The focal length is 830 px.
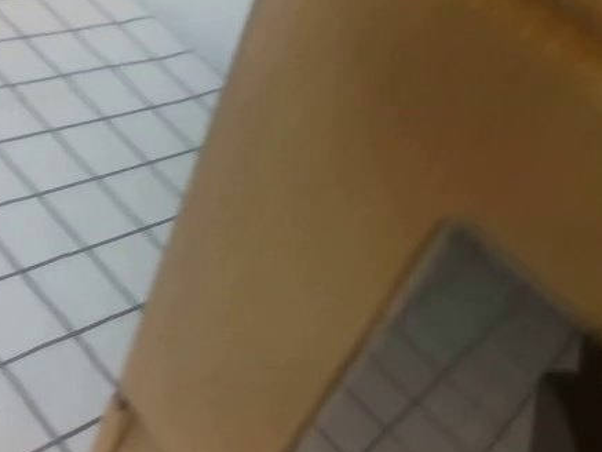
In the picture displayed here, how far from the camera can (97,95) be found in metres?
0.585

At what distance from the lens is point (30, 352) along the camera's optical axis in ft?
1.321

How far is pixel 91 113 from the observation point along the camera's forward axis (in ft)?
1.861

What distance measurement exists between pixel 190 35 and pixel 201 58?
0.020 meters

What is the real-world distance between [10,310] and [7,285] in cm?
1.8

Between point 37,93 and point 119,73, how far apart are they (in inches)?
2.77

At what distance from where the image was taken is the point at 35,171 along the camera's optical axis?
19.87 inches

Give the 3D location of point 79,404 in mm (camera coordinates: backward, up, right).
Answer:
(-388, -85, -105)

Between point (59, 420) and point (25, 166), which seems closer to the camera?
point (59, 420)

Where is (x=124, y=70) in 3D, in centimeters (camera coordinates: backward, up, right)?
(-62.2, 11.5, -13.1)

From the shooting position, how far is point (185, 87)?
24.89 inches

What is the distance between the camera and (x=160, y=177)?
539mm

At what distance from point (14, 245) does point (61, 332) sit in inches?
2.60

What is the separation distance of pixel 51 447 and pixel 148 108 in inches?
11.54

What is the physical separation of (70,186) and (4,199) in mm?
41

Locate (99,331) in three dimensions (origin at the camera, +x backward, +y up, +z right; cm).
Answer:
(-42.6, -5.5, -10.4)

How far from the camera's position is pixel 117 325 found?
17.01 inches

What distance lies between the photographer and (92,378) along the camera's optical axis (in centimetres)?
40.3

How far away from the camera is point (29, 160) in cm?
51.1
